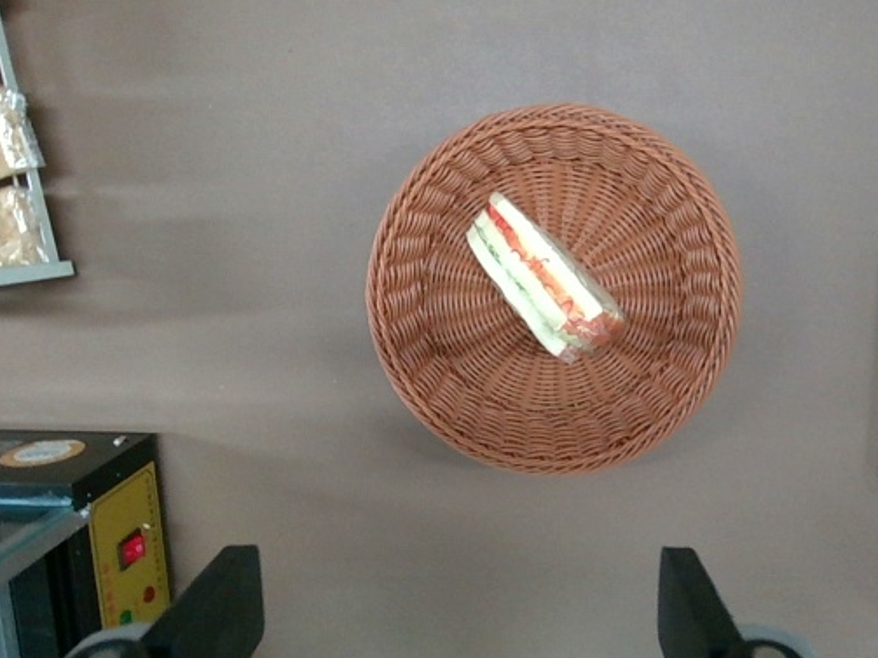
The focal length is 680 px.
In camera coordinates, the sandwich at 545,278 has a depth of 0.482 m.
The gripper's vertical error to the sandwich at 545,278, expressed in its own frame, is 0.043 m up.
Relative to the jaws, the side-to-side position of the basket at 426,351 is 0.062 m left.
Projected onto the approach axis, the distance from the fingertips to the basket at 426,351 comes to 0.418 m.
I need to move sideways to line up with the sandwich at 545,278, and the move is 0.035 m right.
